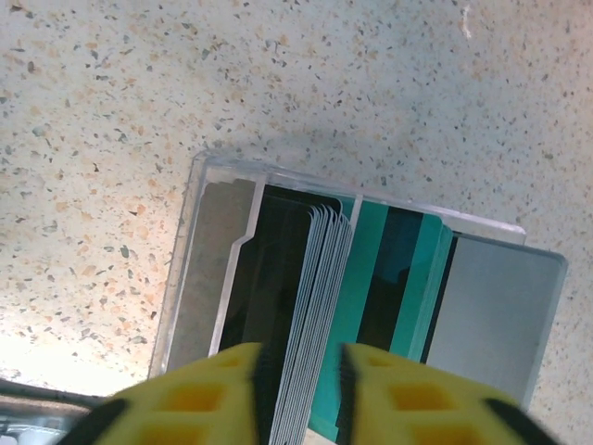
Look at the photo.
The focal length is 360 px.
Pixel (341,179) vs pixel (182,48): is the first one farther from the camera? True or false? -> True
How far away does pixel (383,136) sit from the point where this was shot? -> 0.180 m
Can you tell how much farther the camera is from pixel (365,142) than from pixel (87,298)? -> 0.033 m
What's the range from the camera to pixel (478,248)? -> 0.137 m
